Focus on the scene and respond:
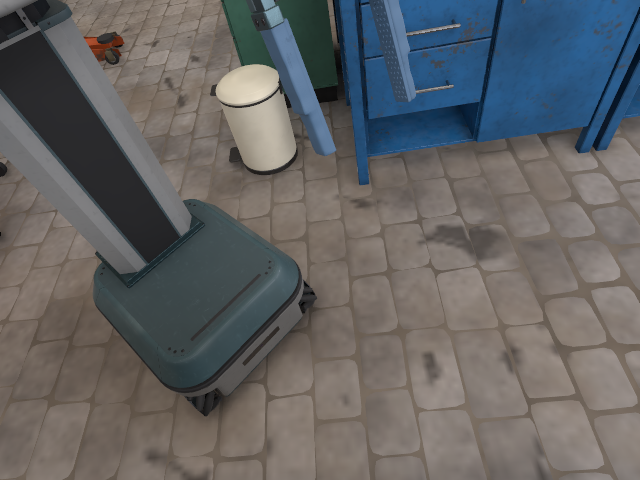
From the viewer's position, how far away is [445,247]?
1403 mm

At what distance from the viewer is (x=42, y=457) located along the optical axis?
3.855 ft

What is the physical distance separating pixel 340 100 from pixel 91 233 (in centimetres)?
135.8

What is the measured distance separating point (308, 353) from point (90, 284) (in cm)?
89.1

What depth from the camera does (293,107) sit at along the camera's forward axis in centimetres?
31.1

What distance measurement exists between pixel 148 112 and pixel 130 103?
7.04 inches

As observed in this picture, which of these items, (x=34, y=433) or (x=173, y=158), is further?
(x=173, y=158)

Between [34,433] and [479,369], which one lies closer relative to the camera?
[479,369]

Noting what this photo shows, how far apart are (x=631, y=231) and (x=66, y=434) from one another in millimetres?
1846

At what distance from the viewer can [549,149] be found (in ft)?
5.280

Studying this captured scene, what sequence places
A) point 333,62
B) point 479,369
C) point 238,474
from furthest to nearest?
point 333,62 > point 479,369 > point 238,474

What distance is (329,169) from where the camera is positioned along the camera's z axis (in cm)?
172.5

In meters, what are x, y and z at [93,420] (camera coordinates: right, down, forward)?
(-0.668, 0.532, 1.219)

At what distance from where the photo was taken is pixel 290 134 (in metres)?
1.708

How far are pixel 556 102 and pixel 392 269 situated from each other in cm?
78.8

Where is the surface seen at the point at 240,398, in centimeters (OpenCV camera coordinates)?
(-22.9, 45.7, 119.3)

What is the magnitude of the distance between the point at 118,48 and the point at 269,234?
6.805 feet

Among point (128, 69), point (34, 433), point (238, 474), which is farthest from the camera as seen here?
point (128, 69)

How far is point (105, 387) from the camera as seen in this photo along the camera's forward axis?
1.277 meters

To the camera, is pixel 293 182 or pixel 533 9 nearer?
pixel 533 9

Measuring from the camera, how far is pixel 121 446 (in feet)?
3.814

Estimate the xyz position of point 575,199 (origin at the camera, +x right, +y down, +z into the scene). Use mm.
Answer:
(894, -142, 1446)

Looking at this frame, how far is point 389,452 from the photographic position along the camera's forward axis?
1052 millimetres
